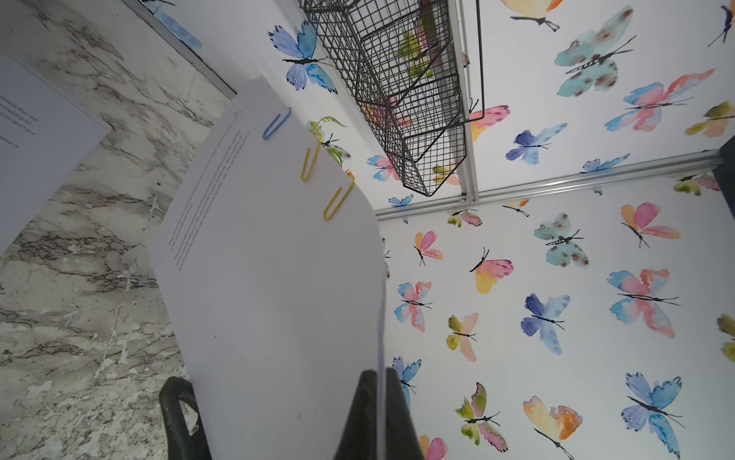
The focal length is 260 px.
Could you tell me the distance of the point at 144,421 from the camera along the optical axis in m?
0.317

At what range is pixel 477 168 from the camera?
0.733 meters

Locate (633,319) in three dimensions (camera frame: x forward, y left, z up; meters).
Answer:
(0.632, -0.647, -0.196)

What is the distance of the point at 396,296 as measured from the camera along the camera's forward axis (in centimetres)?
87.3

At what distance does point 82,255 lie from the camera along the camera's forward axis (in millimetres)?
281

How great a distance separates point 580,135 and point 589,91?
135 mm

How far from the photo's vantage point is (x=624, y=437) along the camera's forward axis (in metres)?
0.569

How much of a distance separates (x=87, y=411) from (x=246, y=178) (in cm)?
32.2

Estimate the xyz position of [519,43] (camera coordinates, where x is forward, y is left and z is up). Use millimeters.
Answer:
(434, -250, 301)

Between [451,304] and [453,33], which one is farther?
[451,304]

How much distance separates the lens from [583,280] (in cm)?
69.6

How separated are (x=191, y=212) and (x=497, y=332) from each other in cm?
77.6

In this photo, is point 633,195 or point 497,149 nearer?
point 497,149

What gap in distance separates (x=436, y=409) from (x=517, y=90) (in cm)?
76.6

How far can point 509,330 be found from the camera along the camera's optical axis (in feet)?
2.363

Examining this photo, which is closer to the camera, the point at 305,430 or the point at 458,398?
the point at 305,430

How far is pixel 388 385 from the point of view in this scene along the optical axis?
0.267ft
